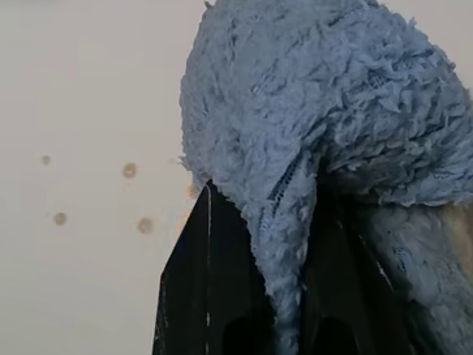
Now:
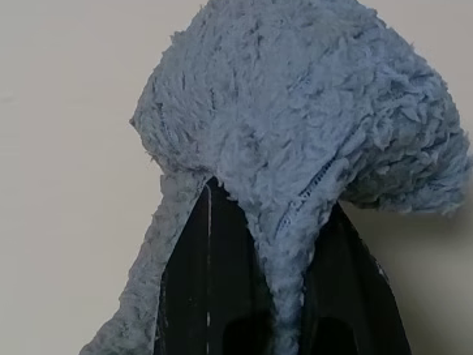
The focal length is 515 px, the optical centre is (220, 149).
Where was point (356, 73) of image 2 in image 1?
moved
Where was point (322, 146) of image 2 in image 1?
moved
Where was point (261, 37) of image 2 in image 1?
moved
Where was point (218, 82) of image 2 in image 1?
moved
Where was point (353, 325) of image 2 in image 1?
on the gripper
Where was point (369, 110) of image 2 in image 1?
moved
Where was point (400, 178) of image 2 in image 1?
on the gripper
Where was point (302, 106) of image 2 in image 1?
moved
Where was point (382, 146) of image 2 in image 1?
moved
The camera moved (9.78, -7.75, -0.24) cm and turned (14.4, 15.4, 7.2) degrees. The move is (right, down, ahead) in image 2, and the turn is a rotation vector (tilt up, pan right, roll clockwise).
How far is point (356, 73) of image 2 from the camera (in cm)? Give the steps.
Match in image 1: it moved, so can't triangulate
Depth by eye ≈ 9.3 cm
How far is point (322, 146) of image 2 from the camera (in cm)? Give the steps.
Match in image 1: it moved, so can't triangulate
Depth by eye ≈ 8.9 cm
